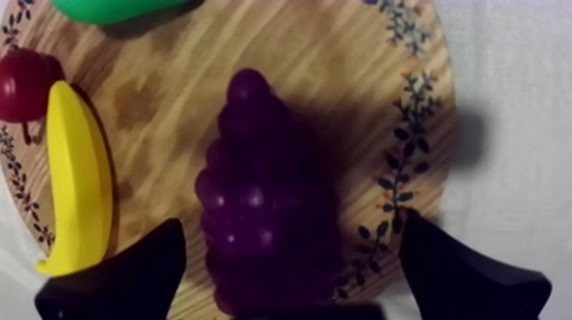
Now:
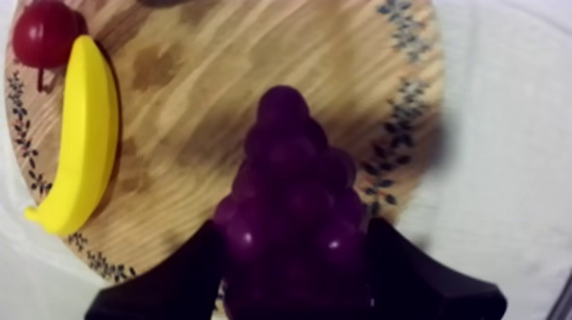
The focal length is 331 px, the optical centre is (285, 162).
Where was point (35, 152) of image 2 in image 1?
[36, 205]
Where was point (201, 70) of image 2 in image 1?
[183, 99]
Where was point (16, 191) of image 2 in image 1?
[27, 244]
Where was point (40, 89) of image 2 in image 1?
[28, 142]
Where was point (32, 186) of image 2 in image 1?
[40, 239]
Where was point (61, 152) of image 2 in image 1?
[55, 206]
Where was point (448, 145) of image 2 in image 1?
[468, 141]
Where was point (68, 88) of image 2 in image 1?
[50, 138]
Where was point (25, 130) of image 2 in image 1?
[22, 184]
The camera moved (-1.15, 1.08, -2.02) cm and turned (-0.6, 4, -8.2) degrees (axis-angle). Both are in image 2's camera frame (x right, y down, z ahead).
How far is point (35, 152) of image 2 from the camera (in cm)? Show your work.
Match in image 1: (36, 205)
Lens distortion: too large to triangulate
Depth by eye ≈ 21.6 cm
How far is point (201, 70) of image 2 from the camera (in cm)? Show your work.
Match in image 1: (183, 99)
Lens distortion: small
Corrected for the turn = (183, 99) rotated by (0.6, -4, 8.2) degrees = (168, 78)
Parallax in x = 168 - 201 = -33 px
Pixels from centre = 168 - 285 = -117 px
Depth = (focal length · move right - pixels from centre · move ahead) / parallax = (331 · (-1.15) - (-117) · (-2.02)) / (-33) = (-380.65 - 236.34) / (-33) = -616.99 / (-33) = 18.7 cm
